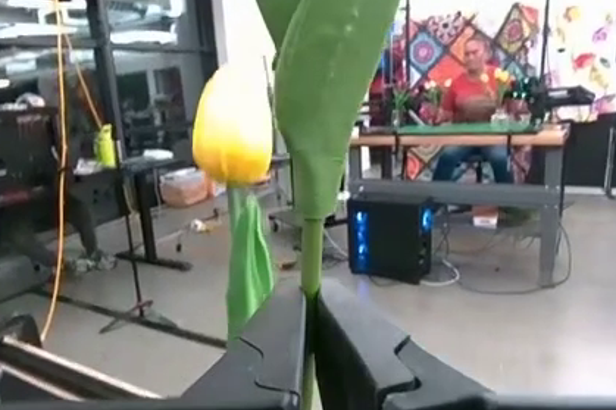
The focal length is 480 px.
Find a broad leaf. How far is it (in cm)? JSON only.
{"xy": [332, 43], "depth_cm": 8.6}
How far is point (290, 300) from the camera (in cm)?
9.2
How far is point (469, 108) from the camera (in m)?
3.005
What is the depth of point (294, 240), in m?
3.811
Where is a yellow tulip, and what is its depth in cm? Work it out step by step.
Pixel: (231, 137)
Opposite edges: (233, 63), (233, 182)
Size in pixels = 182 − 63 = 119 px
Real size ≈ 4.6 cm
Depth = focal length × real size / size in pixels = 480 × 4.6 / 119 = 18.6 cm
